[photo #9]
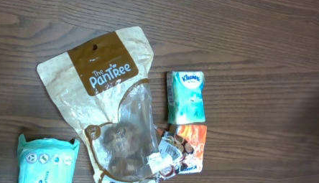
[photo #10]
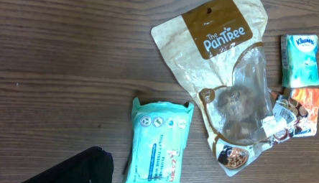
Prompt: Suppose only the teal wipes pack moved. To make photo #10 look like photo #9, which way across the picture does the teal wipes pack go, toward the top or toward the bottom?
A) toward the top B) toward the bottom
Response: B

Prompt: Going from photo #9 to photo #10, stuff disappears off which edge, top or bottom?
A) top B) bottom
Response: A

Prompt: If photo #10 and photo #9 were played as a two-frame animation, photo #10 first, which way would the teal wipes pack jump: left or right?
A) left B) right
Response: A

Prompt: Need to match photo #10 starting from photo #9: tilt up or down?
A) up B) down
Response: B

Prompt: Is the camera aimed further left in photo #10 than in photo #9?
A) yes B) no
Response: A

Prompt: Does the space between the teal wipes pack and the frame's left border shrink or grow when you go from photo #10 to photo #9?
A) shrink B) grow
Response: A

